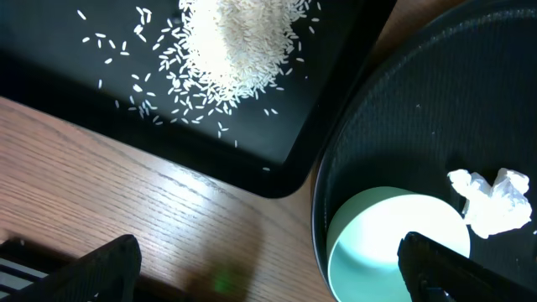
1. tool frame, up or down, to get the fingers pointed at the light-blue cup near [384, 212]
Down.
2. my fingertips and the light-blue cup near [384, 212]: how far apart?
About 0.194 meters.
